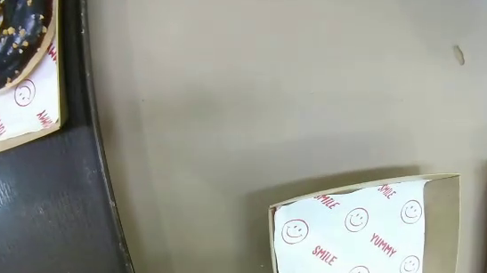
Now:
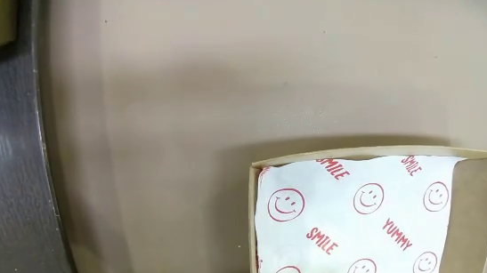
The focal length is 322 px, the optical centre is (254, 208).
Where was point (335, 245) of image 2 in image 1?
[334, 258]
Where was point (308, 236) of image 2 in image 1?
[313, 252]
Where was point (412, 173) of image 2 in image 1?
[389, 197]
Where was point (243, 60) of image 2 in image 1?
[253, 127]
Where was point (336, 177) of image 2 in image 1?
[329, 207]
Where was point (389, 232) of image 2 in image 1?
[376, 243]
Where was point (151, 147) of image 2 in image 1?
[191, 197]
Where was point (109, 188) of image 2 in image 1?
[160, 230]
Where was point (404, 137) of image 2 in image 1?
[380, 169]
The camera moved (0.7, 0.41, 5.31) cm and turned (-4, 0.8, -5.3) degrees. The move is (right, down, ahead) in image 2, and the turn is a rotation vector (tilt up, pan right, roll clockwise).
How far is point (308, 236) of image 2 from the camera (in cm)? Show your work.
Match in image 1: (313, 252)
Lens distortion: small
Without the rotation = (313, 252) rotated by (4, -0.8, 5.3) degrees = (305, 234)
Parallax in x = 305 - 308 = -3 px, too small to triangulate
Depth by eye ≈ 16.5 cm
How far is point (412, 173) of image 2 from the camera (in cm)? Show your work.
Match in image 1: (389, 197)
Lens distortion: too large to triangulate
Depth by eye ≈ 15.9 cm
